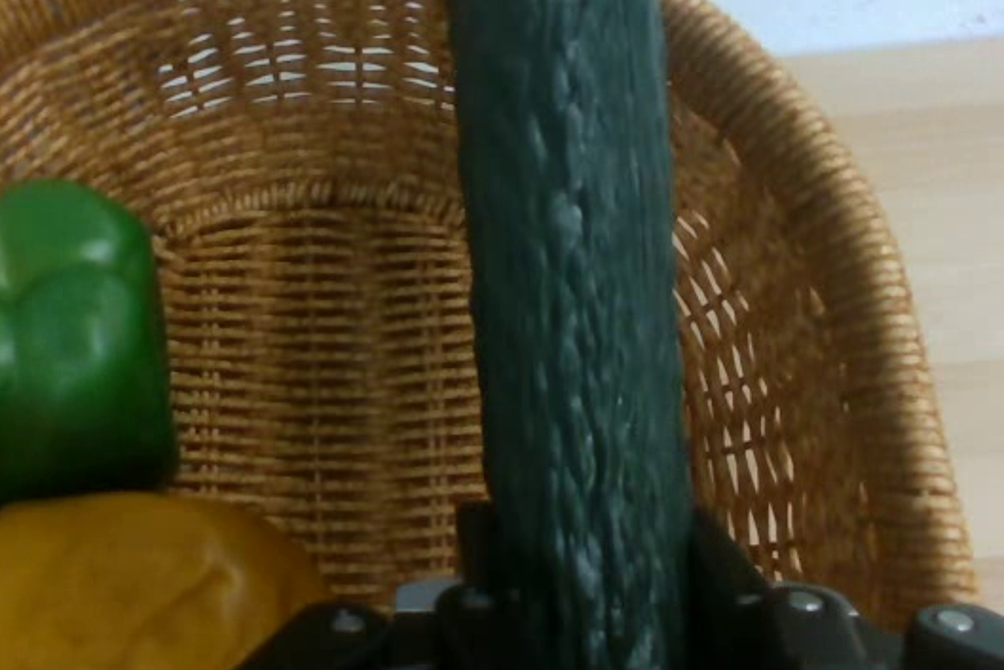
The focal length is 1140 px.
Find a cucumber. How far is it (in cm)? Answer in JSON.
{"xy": [568, 285], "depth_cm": 14.5}
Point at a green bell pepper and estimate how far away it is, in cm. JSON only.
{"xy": [18, 352], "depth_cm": 23.2}
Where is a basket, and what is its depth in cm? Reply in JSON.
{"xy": [304, 344], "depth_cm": 30.5}
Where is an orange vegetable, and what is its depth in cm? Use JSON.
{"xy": [101, 619], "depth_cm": 23.2}
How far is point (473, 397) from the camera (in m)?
0.29
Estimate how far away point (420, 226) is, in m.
0.31
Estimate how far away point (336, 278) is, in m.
0.31
